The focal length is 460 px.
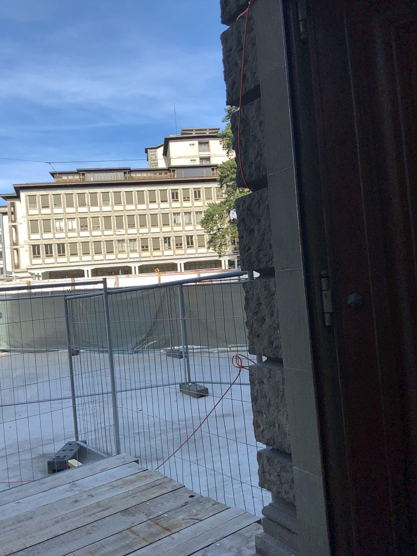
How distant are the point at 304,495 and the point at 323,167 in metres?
1.63

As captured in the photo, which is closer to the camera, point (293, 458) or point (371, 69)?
point (371, 69)

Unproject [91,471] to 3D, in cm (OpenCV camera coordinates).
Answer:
(-106, 181, 421)

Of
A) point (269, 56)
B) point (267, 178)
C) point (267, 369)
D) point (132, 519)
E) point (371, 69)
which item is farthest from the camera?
point (132, 519)

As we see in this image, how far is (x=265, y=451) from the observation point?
2689 mm

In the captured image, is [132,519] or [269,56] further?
[132,519]

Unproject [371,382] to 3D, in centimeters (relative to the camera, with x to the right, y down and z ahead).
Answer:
(64, 43, 181)

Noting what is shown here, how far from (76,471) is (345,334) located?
11.1 feet

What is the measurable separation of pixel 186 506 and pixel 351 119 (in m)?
2.95

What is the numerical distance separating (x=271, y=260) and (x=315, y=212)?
549 mm

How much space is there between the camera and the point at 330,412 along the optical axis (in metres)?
1.92

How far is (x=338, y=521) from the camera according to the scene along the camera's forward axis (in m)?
1.91

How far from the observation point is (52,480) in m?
4.11

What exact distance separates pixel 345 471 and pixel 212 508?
183cm

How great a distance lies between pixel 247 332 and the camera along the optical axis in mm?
2689

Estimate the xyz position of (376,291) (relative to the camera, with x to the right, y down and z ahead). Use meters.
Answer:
(0.65, 0.07, 1.80)

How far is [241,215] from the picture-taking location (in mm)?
2764

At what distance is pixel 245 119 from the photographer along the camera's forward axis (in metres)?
2.67

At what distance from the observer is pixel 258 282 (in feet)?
8.36

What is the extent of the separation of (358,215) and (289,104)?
0.59 meters

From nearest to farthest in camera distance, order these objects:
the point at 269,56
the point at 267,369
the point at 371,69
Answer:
the point at 371,69, the point at 269,56, the point at 267,369

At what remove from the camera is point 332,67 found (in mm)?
1894

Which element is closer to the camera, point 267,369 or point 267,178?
point 267,178
